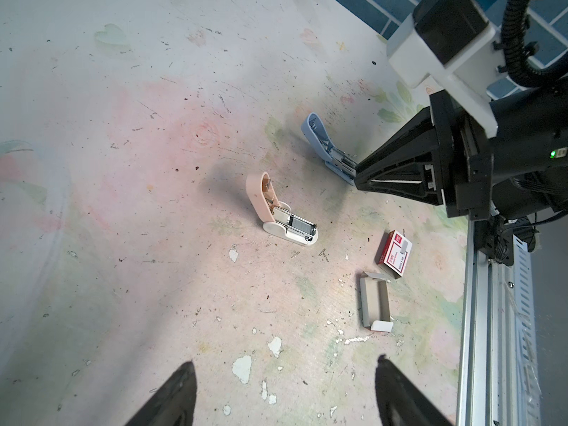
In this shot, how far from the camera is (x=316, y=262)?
27.3 centimetres

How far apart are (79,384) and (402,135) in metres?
0.32

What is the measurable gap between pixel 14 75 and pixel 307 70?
0.35 m

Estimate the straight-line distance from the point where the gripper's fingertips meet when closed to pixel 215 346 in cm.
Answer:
14.5

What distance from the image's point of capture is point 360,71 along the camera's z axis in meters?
0.45

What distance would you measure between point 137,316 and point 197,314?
0.05 metres

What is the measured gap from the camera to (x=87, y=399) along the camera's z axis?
0.17m

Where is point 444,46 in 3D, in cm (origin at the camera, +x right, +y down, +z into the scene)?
(9.6, -9.2, 15.0)

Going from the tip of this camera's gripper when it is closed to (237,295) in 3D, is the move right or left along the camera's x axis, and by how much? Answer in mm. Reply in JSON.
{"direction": "left", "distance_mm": 45}

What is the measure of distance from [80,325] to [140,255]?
0.213 ft

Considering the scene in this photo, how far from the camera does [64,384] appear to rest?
168 millimetres

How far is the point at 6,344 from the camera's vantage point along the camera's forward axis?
0.17 m

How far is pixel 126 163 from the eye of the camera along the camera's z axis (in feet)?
0.82

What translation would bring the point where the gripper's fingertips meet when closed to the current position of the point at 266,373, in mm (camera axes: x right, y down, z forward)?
(-15, 82, 123)

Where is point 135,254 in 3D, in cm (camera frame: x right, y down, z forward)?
(-13.6, 3.6, 21.8)

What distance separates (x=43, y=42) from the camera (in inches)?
10.72

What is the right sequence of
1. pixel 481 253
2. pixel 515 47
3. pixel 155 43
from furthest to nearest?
pixel 481 253
pixel 155 43
pixel 515 47

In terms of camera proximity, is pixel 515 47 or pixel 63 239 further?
pixel 63 239

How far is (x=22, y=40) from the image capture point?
0.871ft

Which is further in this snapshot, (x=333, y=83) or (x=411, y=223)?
(x=333, y=83)

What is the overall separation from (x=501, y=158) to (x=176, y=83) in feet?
1.11

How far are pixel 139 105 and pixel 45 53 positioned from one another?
101 mm

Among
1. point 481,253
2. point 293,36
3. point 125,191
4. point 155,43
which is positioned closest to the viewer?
point 125,191

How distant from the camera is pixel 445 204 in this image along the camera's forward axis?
202mm

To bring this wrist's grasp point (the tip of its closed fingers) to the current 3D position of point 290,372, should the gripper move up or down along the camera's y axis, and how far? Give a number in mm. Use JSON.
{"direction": "down", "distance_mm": 86}

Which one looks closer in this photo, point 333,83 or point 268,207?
point 268,207

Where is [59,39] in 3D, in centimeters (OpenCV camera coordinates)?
(-24.7, -17.8, 28.0)
